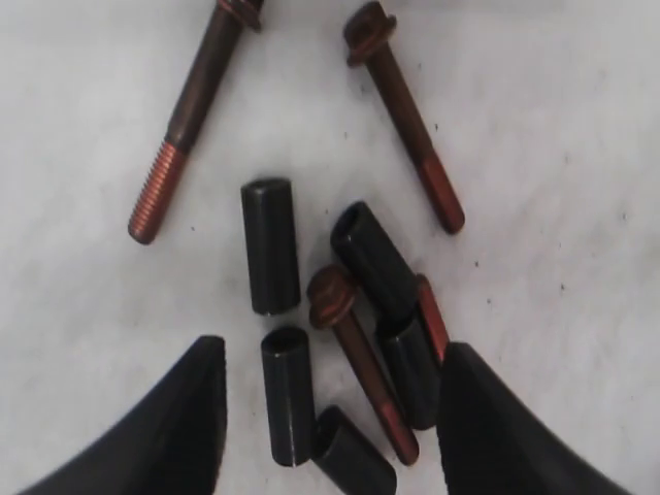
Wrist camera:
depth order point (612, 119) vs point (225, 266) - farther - point (612, 119)
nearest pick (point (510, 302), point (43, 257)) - point (43, 257)
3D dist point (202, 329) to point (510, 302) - 10.7 cm
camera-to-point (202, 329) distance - 15.2 cm
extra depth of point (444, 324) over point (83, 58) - 5.1 cm
